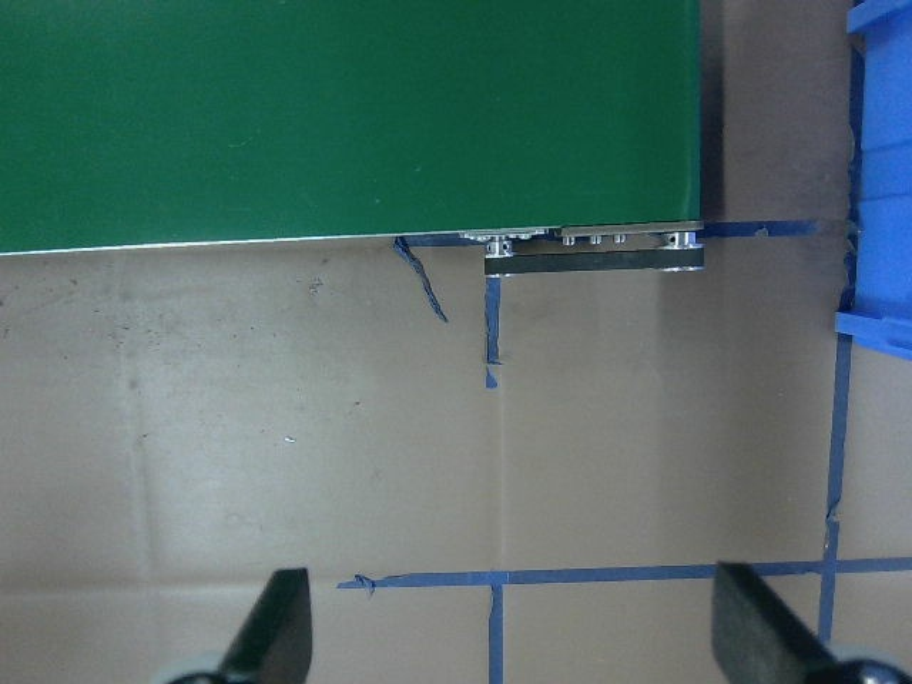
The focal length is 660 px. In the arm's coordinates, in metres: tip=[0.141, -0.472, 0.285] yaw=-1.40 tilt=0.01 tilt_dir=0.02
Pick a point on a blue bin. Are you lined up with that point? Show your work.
Blue bin: pixel (878, 319)
Spot straight below the gripper: (477, 392)
Gap right in the image: about 0.238 m
Gap up in the image: about 0.049 m
Image right, in the arm's axes = (cos(yaw), sin(yaw)) = (cos(-1.40), sin(-1.40)) = (0.170, -0.985)
Image up, in the arm's axes = (-sin(yaw), cos(yaw)) = (0.985, 0.170)
Move = gap right * image right + gap up * image up = 0.238 * (0.170, -0.985) + 0.049 * (0.985, 0.170) = (0.089, -0.226) m
New position = tip + move = (0.141, -0.472) + (0.089, -0.226) = (0.230, -0.698) m
Distance to move = sqrt(0.089^2 + (-0.226)^2) = 0.243 m
Lined up (within 0.02 m)? 0.243 >= 0.02, so no
